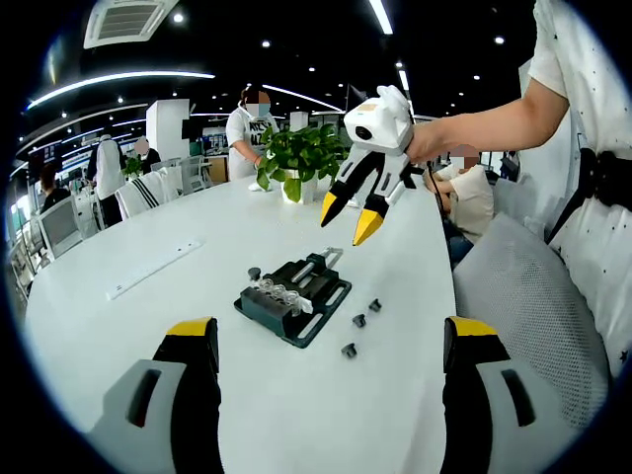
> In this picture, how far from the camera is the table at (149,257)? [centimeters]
The depth is 39.0cm.
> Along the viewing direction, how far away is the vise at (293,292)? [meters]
Close to 0.262m.
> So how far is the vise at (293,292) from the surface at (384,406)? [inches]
Roughly 7.2in.
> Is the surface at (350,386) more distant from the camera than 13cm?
Yes
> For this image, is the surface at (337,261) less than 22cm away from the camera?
No
